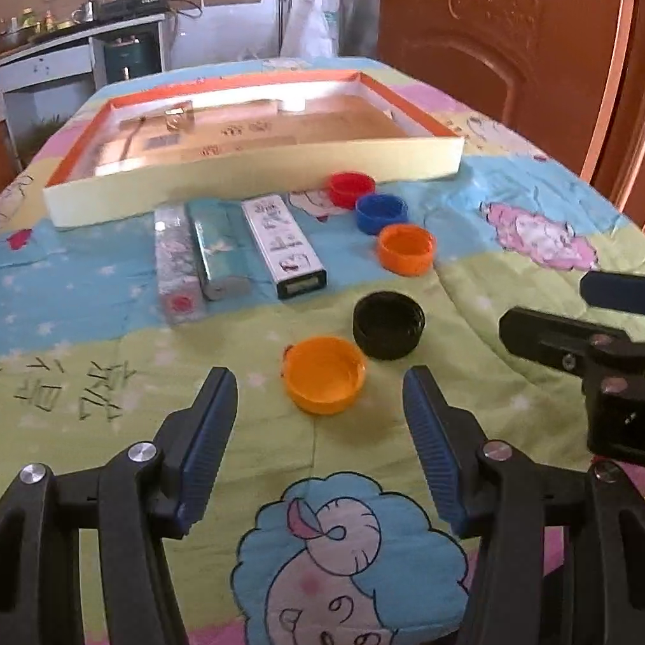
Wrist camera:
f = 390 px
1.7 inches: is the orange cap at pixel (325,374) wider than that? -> no
